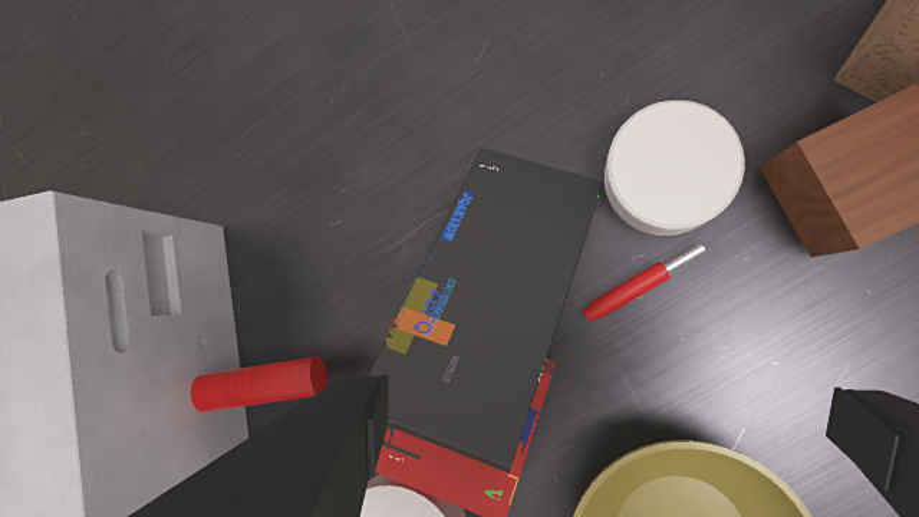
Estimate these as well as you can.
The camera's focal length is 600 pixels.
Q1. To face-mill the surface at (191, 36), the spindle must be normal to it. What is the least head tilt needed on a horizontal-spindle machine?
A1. approximately 90 degrees

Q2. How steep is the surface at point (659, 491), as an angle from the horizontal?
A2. approximately 0 degrees

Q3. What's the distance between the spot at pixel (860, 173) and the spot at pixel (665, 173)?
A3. approximately 6cm

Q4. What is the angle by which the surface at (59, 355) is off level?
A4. approximately 1 degree

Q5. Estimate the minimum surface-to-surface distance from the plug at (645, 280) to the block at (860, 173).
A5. approximately 4cm

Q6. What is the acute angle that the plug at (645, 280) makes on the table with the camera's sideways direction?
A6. approximately 31 degrees

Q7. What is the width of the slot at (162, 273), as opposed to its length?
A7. approximately 2cm

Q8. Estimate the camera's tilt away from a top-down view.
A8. approximately 11 degrees

